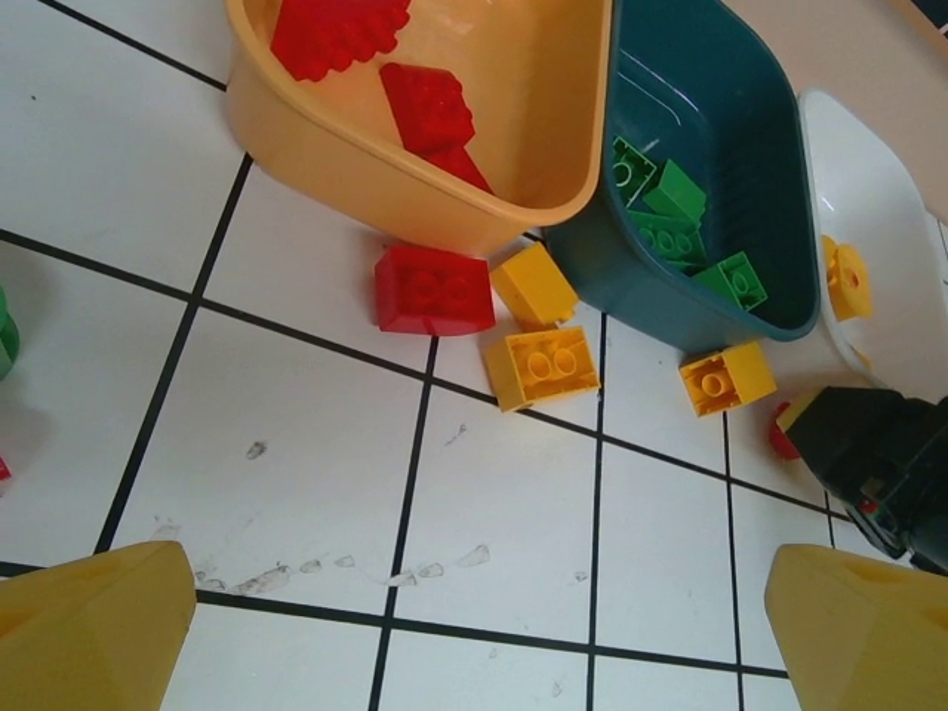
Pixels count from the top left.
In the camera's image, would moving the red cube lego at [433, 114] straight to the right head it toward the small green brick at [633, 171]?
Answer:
yes
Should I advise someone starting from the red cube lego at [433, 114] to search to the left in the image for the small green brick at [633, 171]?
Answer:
no
